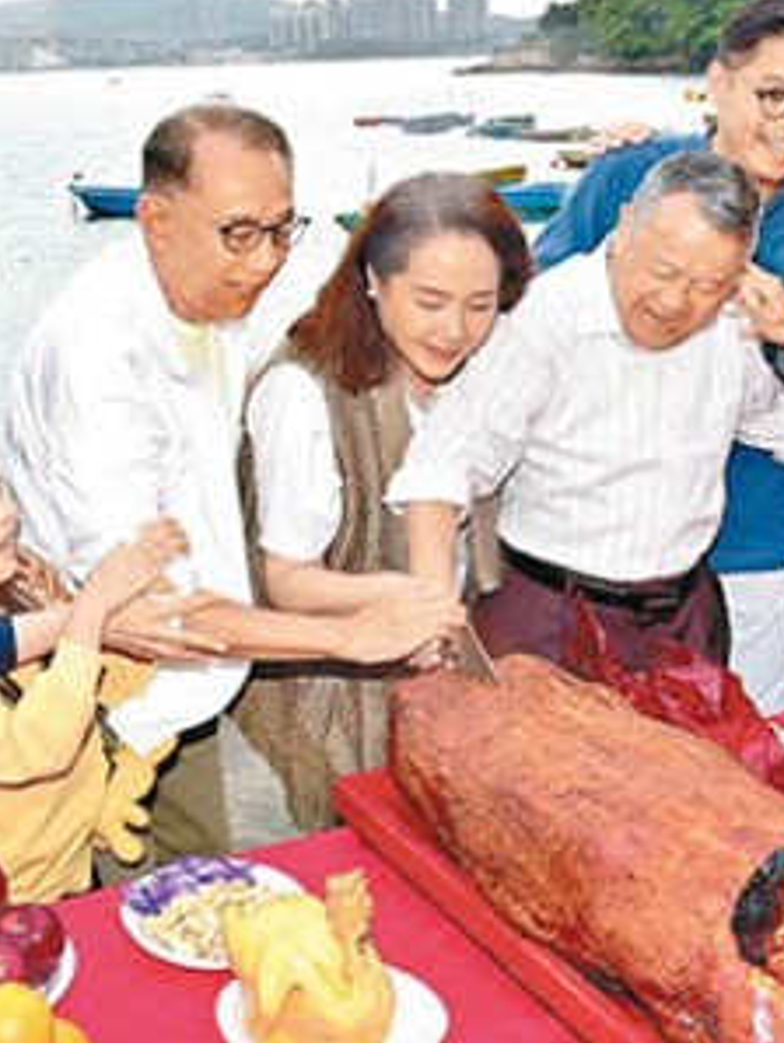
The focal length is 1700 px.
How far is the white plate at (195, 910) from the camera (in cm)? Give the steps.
Endpoints: (122, 892), (303, 892)
True span ≈ 16.4 cm
Apparent span = 303 − 122 = 181 px
Distance = focal length × true span ÷ apparent span = 1700 × 16.4 ÷ 181 = 154.0 cm
